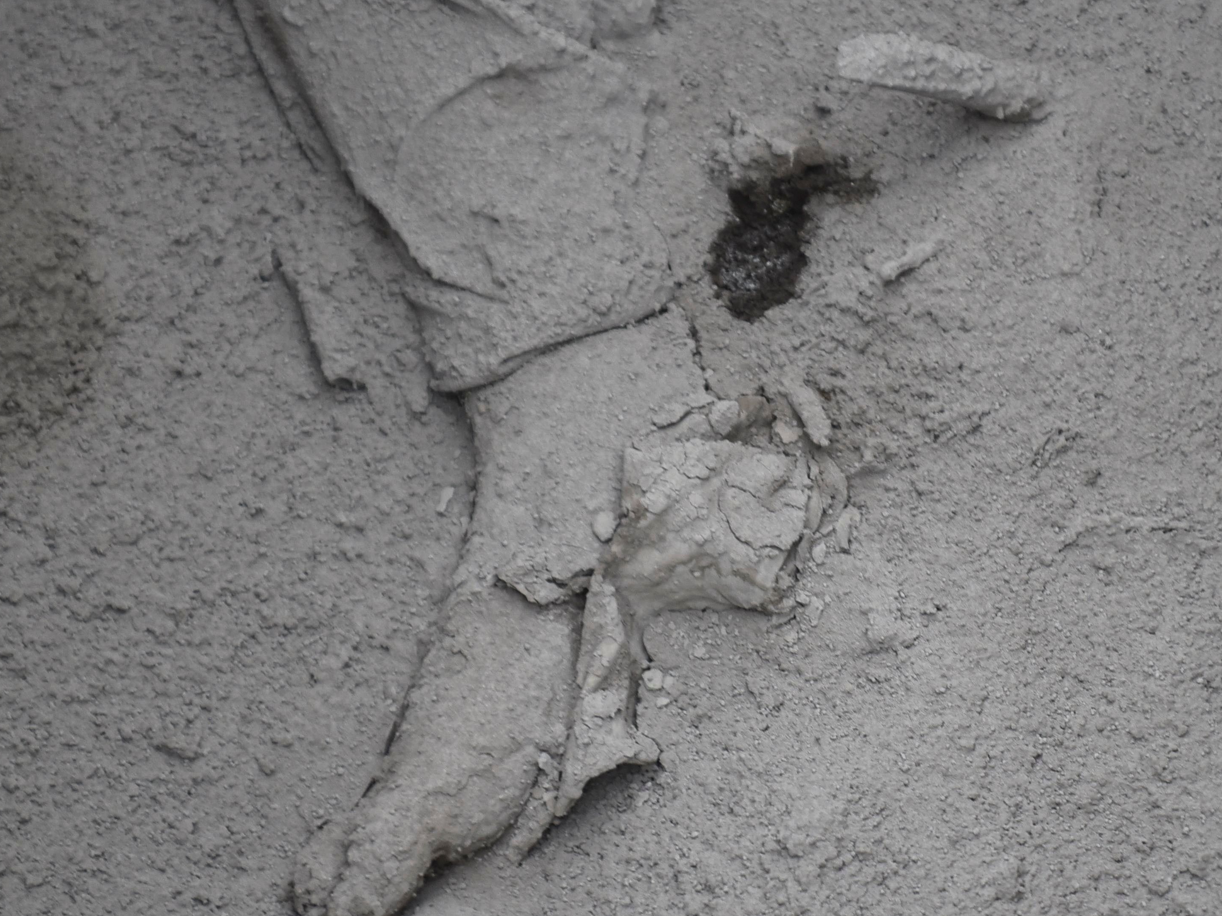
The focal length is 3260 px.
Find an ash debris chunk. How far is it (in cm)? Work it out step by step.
Position in the image: (948, 76)
Edge pixels: (841, 50), (1051, 101)
Apparent size = √((1051 − 841)² + (101 − 50)²) = 216 px
True size ≈ 9.5 cm
Depth = focal length × true size / apparent size = 3260 × 9.5 / 216 = 143.4 cm
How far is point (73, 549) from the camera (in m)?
1.46
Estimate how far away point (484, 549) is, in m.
1.45
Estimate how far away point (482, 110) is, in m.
1.45
